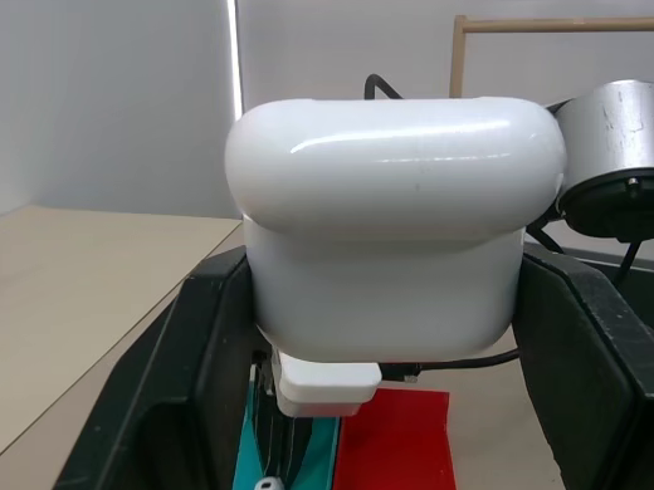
How much jaw opening does the white case @ (x=393, y=226) require (m)? 0.046
Camera-to-white case @ (x=393, y=226) range (m)? 0.076
